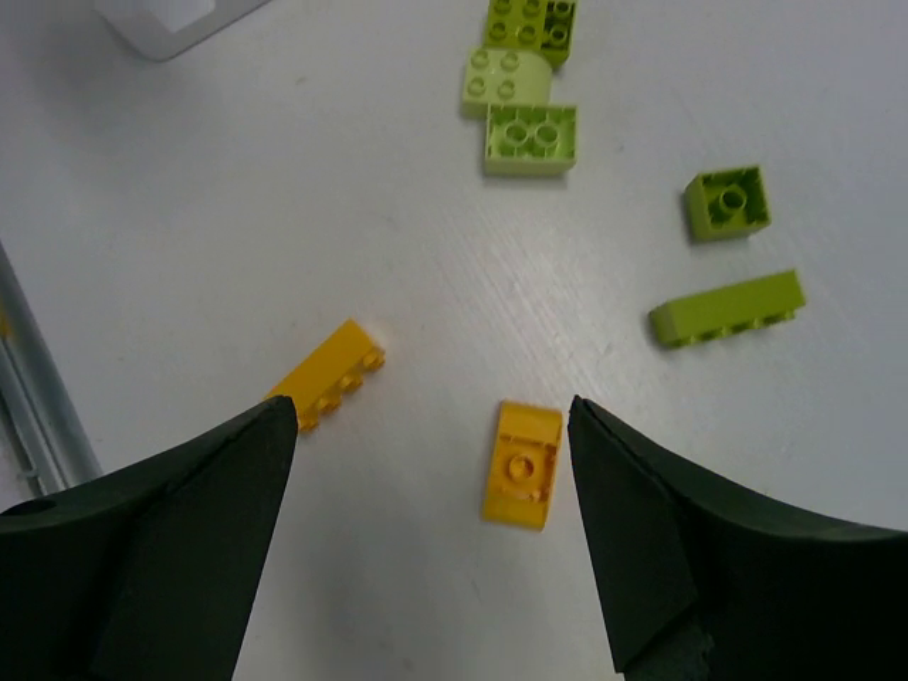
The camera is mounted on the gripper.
Suppose the long orange brick at (327, 376) leans over sideways onto the curved orange brick at (519, 463). Which side of the long orange brick at (327, 376) should be propped, right or left, camera's view? Return JSON.
Answer: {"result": "right"}
When the wrist drifts left in the image from above the curved orange brick at (519, 463), is it going away from or toward the long orange brick at (327, 376)? Return JSON.
Answer: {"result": "toward"}
